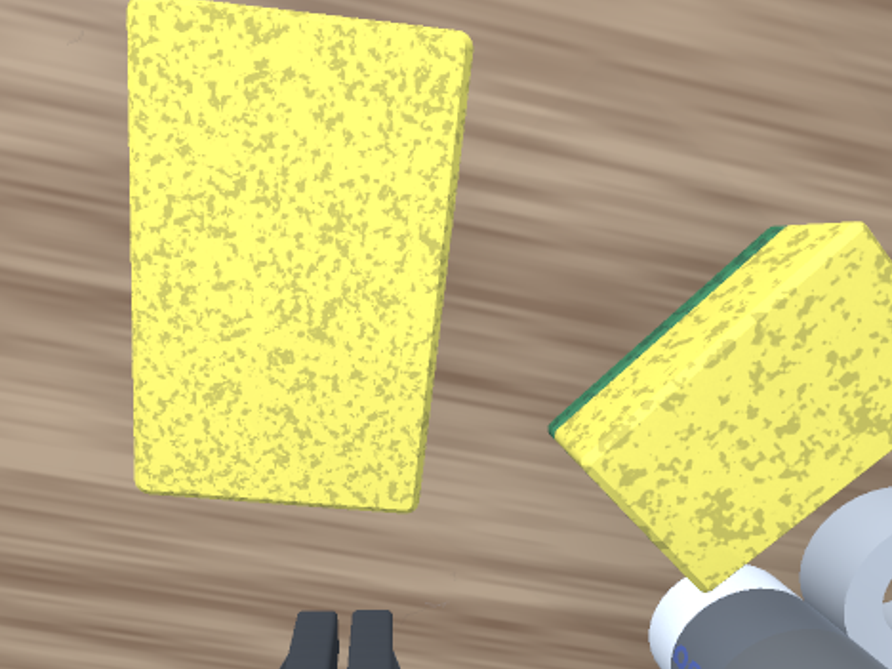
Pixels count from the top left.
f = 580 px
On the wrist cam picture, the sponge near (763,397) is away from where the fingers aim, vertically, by 1.7 in up.
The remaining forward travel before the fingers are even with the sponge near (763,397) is 1.4 in.
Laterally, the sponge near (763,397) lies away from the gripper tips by 4.0 in right.
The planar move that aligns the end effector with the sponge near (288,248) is 0.5 in left and 3.1 in up.
